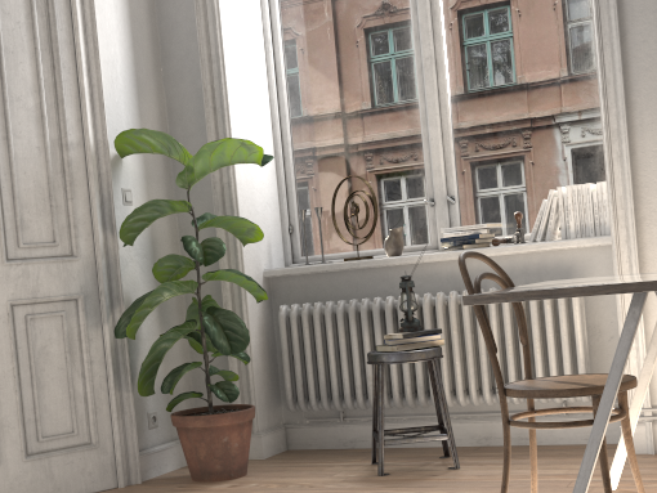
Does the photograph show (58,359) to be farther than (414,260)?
No

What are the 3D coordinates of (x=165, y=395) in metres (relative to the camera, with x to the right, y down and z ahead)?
(-0.80, 0.74, 5.57)

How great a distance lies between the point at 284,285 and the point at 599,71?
1908 mm

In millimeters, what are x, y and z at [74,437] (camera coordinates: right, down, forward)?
(-1140, 853, 5032)

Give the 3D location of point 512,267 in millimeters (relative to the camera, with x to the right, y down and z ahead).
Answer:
(857, 99, 5405)

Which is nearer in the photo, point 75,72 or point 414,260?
point 75,72

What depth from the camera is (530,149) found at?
5605 mm

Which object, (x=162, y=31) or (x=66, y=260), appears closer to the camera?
(x=66, y=260)

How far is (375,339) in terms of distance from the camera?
5.49 meters

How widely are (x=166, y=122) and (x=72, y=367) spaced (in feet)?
4.73

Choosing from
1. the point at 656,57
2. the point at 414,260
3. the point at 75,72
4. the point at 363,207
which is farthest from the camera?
the point at 363,207

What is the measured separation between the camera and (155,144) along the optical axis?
5294mm

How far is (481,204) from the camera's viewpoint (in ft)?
18.7

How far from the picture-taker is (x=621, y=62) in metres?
4.89

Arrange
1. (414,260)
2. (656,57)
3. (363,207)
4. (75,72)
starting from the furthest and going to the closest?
(363,207)
(414,260)
(75,72)
(656,57)

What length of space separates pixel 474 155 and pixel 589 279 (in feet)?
5.90

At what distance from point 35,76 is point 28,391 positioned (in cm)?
140

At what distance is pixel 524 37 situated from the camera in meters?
5.61

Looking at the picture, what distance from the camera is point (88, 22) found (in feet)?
17.2

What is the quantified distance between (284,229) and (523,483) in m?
2.17

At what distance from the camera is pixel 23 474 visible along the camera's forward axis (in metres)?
4.83

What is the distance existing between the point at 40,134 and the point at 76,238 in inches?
19.2

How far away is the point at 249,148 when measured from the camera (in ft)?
16.8
